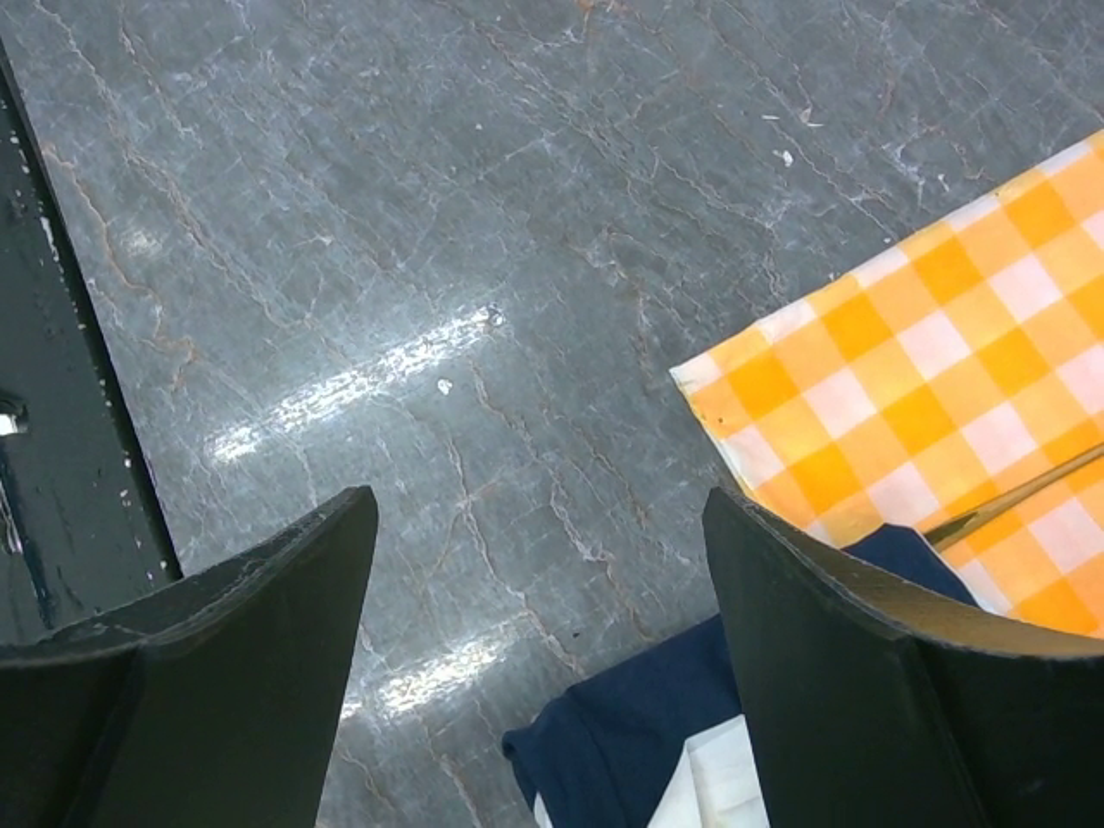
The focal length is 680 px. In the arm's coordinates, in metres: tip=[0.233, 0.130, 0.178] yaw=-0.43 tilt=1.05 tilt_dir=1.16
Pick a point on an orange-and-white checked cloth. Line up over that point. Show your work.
Orange-and-white checked cloth: pixel (922, 387)
Spot straight below the gripper: (556, 526)
Gap right in the picture ~ 0.168 m
Gap up in the picture ~ 0.061 m
Picture right, in the arm's axes = (cos(yaw), sin(yaw)) = (cos(-0.43), sin(-0.43)) = (0.909, -0.417)
Picture up, in the arm's axes = (-sin(yaw), cos(yaw)) = (0.417, 0.909)
Move = gap right * picture right + gap up * picture up = 0.168 * (0.909, -0.417) + 0.061 * (0.417, 0.909) = (0.178, -0.015) m
Goal = tip + move = (0.233, 0.130) + (0.178, -0.015) = (0.411, 0.115) m
Length of the move = sqrt(0.178**2 + (-0.015)**2) = 0.179 m
Lined up already (within 0.02 m)? 0.179 >= 0.02, so no
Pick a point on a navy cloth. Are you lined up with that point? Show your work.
Navy cloth: pixel (599, 751)
Spot straight below the gripper: (556, 526)
Gap right in the picture ~ 0.018 m
Gap up in the picture ~ -0.091 m
Picture right, in the arm's axes = (cos(yaw), sin(yaw)) = (cos(-0.43), sin(-0.43)) = (0.909, -0.417)
Picture up, in the arm's axes = (-sin(yaw), cos(yaw)) = (0.417, 0.909)
Move = gap right * picture right + gap up * picture up = 0.018 * (0.909, -0.417) + (-0.091) * (0.417, 0.909) = (-0.022, -0.090) m
Goal = tip + move = (0.233, 0.130) + (-0.022, -0.090) = (0.211, 0.040) m
Length of the move = sqrt((-0.022)**2 + (-0.090)**2) = 0.093 m
Lined up (within 0.02 m)? 0.093 >= 0.02, so no
